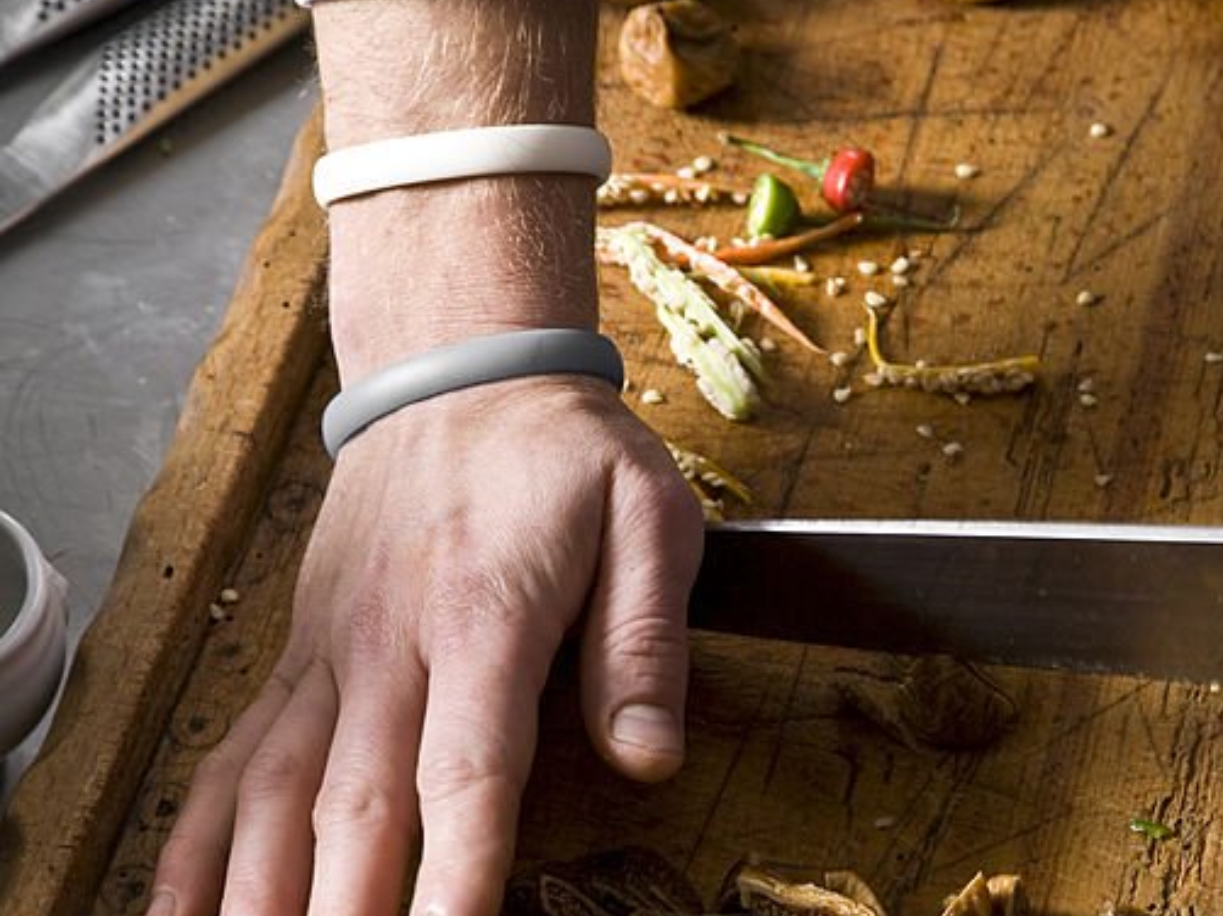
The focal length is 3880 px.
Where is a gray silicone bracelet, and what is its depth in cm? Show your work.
Position in the image: (471, 373)
Edges: (325, 410), (610, 337)
Apparent size = √((610 - 325)² + (410 - 337)²) = 294 px
True size ≈ 7.9 cm
Depth = focal length · true size / apparent size = 3880 · 7.9 / 294 = 104.3 cm
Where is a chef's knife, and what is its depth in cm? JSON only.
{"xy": [1097, 595], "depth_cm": 104.5}
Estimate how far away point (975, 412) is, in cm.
113.6
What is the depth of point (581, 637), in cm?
103.1
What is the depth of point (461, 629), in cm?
100.2
